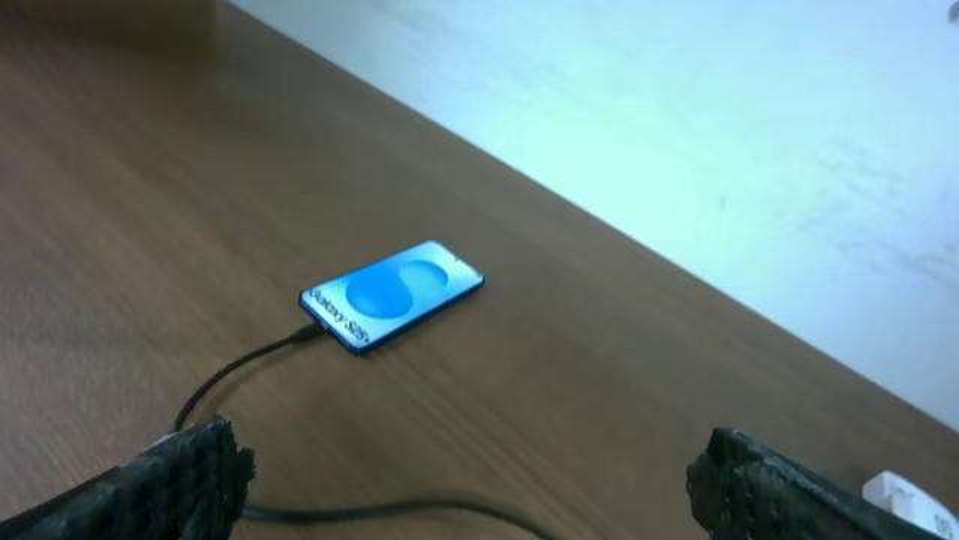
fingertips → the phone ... 31 centimetres.
